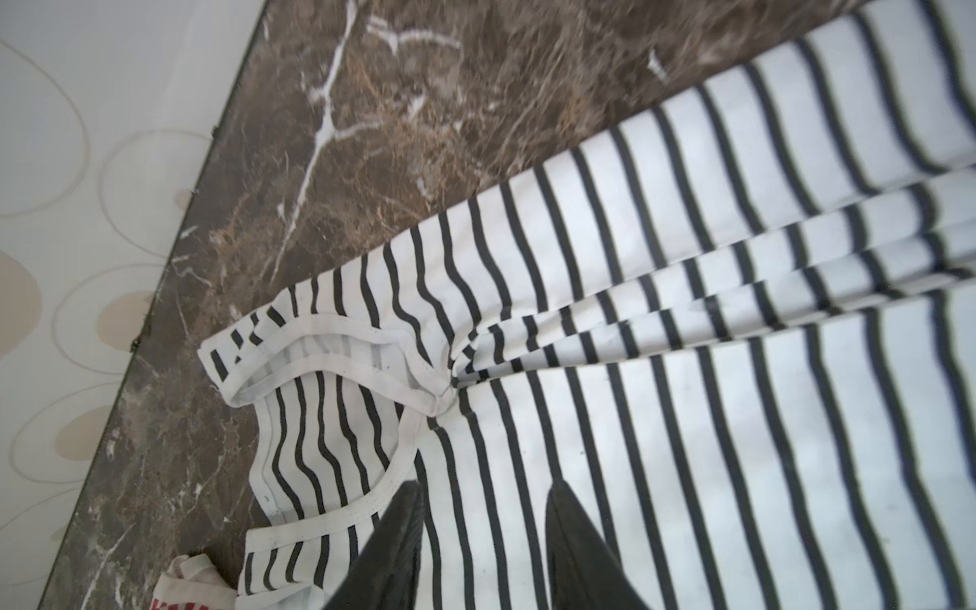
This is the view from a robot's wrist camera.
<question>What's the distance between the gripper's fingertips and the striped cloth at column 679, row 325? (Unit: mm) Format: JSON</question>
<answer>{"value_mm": 115}</answer>
